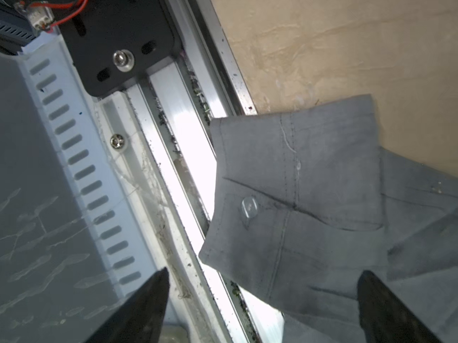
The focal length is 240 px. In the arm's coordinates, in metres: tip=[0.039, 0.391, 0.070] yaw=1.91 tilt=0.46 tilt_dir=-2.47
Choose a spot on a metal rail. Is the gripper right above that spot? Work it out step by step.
Metal rail: at (184, 147)
Going straight down, the gripper lands at: (275, 231)
Error right in the picture ≈ -0.062 m
Error up in the picture ≈ 0.050 m
Picture right, in the arm's axes = (cos(yaw), sin(yaw)) = (cos(1.91), sin(1.91)) = (-0.333, 0.943)
Picture up, in the arm's axes = (-sin(yaw), cos(yaw)) = (-0.943, -0.333)
Move = error right × picture right + error up × picture up = -0.062 × (-0.333, 0.943) + 0.050 × (-0.943, -0.333) = (-0.027, -0.075) m
New position = tip + move = (0.039, 0.391) + (-0.027, -0.075) = (0.012, 0.316) m
Distance to move = √((-0.027)² + (-0.075)²) = 0.080 m
Lined up (within 0.02 m)? 0.080 ≥ 0.02, so no
